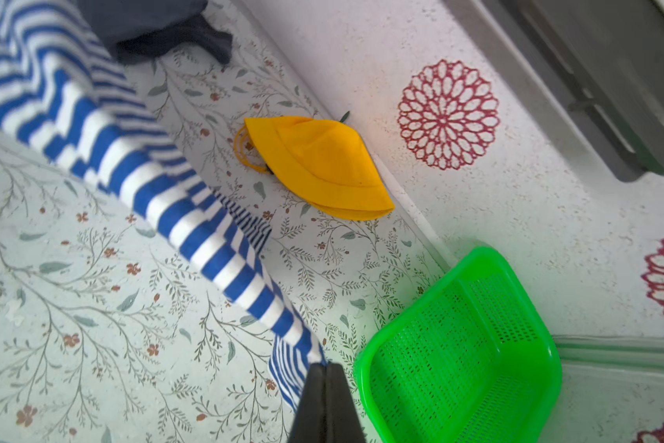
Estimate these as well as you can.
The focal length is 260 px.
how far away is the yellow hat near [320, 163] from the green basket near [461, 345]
Roughly 43.6 centimeters.
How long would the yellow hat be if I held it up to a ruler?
Roughly 26.8 centimeters.
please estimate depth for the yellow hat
Roughly 50.5 centimeters.
